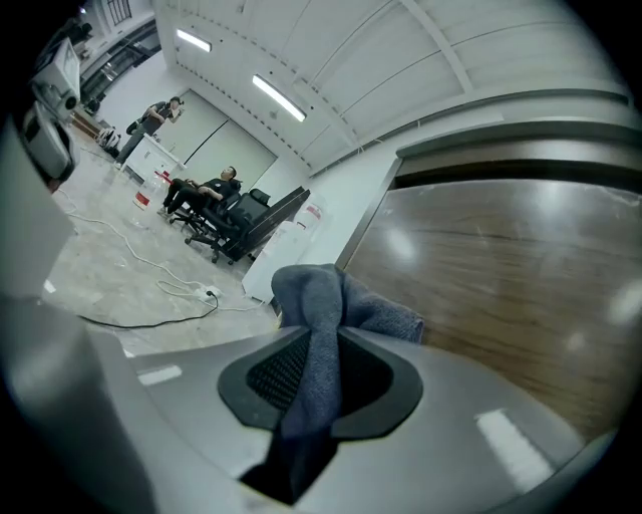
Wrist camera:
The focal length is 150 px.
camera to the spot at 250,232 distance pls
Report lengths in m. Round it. 2.12 m
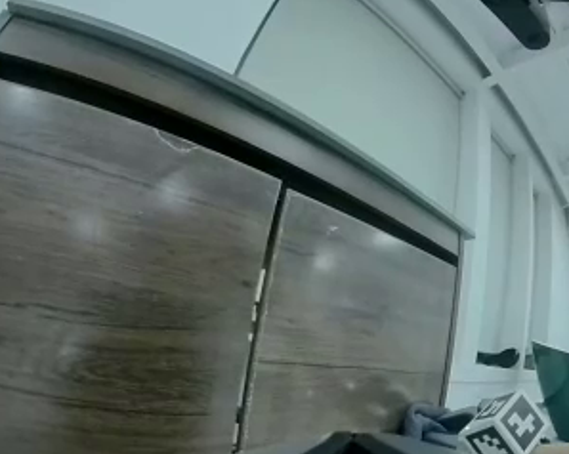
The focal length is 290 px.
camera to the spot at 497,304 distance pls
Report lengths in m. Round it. 1.86 m
